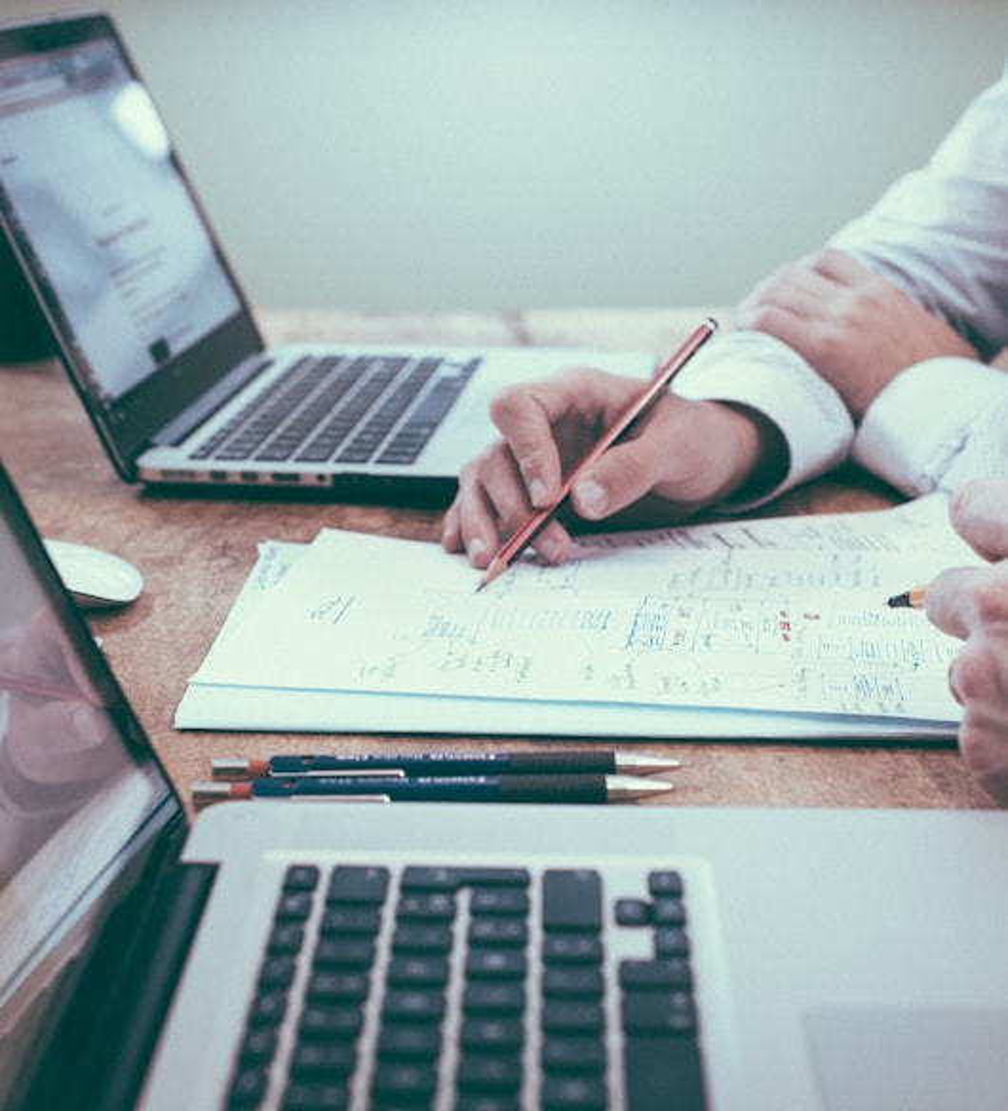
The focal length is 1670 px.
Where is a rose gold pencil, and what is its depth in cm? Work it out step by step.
Pixel: (598, 451)
Opposite edges: (476, 588), (714, 320)
Apparent size = sqrt((714 - 476)^2 + (588 - 320)^2) = 358 px
Physical size ≈ 14.1 cm
Depth = focal length * physical size / apparent size = 1670 * 14.1 / 358 = 65.8 cm
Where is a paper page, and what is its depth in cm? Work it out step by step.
Pixel: (622, 621)
Opposite edges: (217, 643), (948, 638)
Apparent size = sqrt((948 - 217)^2 + (643 - 638)^2) = 731 px
Physical size ≈ 26.3 cm
Depth = focal length * physical size / apparent size = 1670 * 26.3 / 731 = 60.1 cm
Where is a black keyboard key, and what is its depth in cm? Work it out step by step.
Pixel: (463, 877)
Opposite edges: (400, 881), (529, 876)
Apparent size = sqrt((529 - 400)^2 + (881 - 876)^2) = 129 px
Physical size ≈ 3.5 cm
Depth = focal length * physical size / apparent size = 1670 * 3.5 / 129 = 45.3 cm
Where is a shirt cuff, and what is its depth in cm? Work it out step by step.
Pixel: (775, 400)
Opposite edges: (710, 345), (839, 463)
Apparent size = sqrt((839 - 710)^2 + (463 - 345)^2) = 175 px
Physical size ≈ 7.9 cm
Depth = focal length * physical size / apparent size = 1670 * 7.9 / 175 = 75.4 cm
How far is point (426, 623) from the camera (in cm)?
60.6
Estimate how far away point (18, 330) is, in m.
0.954
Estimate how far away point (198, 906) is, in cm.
46.2
